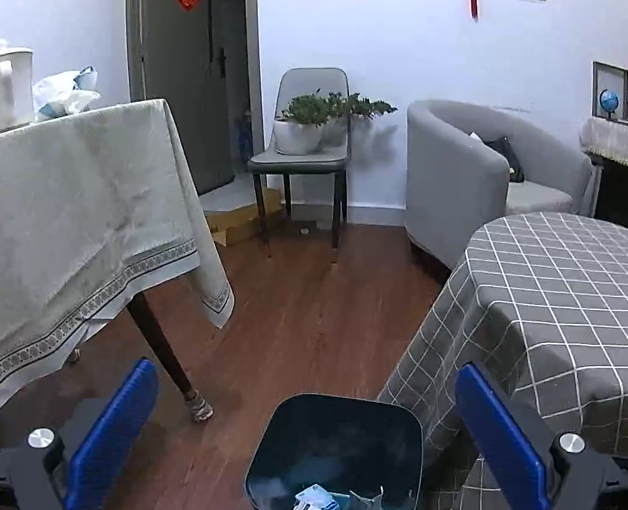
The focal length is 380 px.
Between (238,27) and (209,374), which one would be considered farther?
(238,27)

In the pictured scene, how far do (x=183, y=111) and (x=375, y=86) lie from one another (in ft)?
4.633

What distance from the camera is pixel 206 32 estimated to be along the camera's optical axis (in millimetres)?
2349

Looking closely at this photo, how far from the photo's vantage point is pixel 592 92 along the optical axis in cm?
140.6

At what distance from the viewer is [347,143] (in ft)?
5.586

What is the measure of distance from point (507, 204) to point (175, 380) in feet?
3.695

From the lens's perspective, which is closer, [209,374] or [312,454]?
[312,454]

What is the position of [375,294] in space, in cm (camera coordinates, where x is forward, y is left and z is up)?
(135.9, -22.6, -14.4)

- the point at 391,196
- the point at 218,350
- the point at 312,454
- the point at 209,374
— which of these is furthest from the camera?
the point at 391,196

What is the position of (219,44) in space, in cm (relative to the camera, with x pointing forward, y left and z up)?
(249.2, 71.7, 162.1)

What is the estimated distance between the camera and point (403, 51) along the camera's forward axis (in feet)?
5.221

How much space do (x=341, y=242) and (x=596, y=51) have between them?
173.0 centimetres

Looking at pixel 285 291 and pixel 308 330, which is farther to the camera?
pixel 285 291

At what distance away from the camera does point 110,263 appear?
463 mm

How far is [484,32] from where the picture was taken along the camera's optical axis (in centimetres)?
145.0

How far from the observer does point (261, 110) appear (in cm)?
188.3

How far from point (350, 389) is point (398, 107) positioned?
1373mm

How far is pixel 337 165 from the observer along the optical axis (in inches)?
56.97

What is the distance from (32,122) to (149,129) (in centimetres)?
18.4

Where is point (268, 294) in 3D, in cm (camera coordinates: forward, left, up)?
(138.1, 16.7, -14.6)

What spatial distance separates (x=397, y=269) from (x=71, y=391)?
4.196 feet

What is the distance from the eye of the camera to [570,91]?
1448mm

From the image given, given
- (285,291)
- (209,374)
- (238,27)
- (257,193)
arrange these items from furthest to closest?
(238,27) > (257,193) > (285,291) > (209,374)
